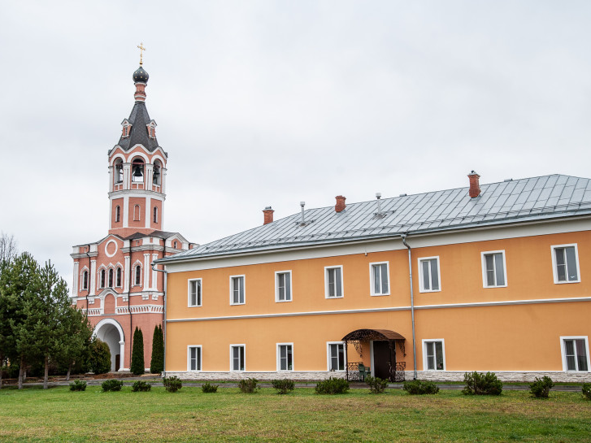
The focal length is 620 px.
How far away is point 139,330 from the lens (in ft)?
146

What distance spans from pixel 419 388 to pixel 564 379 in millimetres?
7068

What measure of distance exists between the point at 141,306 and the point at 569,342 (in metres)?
32.5

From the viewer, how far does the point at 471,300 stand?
24.5m

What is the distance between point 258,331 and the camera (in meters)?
29.5

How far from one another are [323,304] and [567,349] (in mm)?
10079

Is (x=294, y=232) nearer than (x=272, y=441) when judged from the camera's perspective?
No

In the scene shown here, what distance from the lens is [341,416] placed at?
13.4 m

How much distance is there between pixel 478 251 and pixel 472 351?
3883 mm

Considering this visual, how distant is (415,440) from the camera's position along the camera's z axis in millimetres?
10297

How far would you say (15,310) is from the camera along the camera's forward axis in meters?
29.5

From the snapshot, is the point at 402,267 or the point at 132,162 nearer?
the point at 402,267

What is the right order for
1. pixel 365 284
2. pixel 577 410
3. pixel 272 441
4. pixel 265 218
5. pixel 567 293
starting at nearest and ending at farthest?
pixel 272 441 → pixel 577 410 → pixel 567 293 → pixel 365 284 → pixel 265 218

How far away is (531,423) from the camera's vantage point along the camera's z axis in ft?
38.8

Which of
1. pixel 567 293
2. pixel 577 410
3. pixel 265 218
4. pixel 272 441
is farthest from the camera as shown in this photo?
pixel 265 218

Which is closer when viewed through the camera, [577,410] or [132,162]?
[577,410]

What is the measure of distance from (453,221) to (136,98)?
3671 centimetres

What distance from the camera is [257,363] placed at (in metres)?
29.3

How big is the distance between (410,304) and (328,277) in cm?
410

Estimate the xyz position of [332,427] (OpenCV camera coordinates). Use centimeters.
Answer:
(70, 392, 1189)

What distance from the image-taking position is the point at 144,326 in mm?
46573

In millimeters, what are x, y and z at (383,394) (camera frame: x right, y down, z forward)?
(2629, 5189, 18709)

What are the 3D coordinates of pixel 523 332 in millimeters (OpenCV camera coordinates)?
(8469, 4132, 23259)
